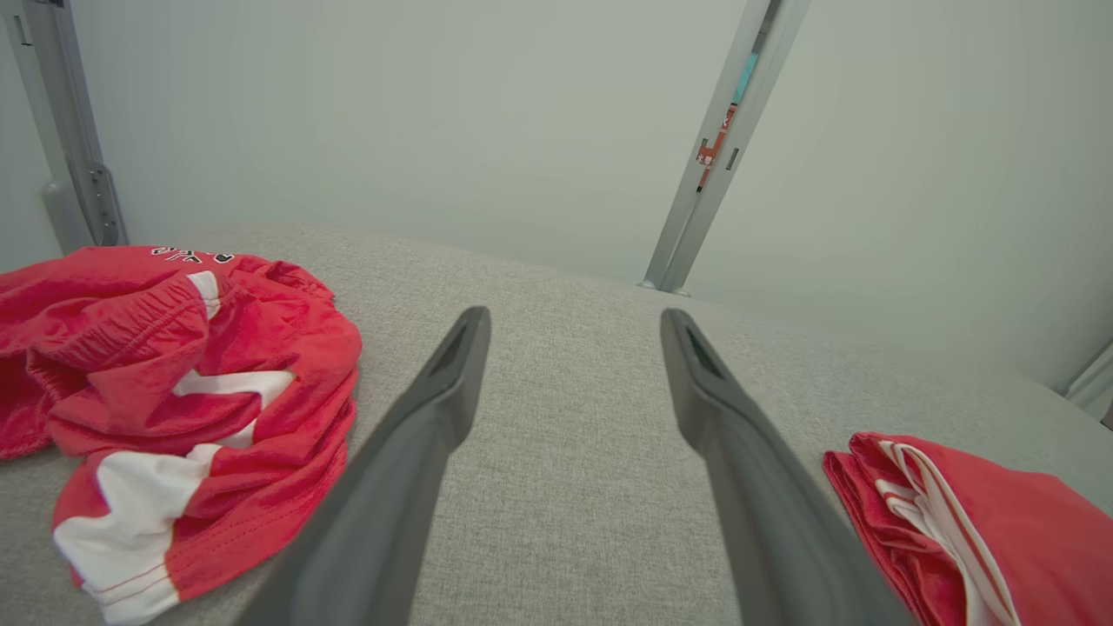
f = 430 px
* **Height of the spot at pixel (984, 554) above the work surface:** 3.4 cm
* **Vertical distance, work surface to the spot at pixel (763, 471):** 14.2 cm
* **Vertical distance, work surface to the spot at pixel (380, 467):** 13.0 cm
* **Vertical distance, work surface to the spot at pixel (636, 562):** 0.0 cm
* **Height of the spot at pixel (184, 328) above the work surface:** 5.9 cm
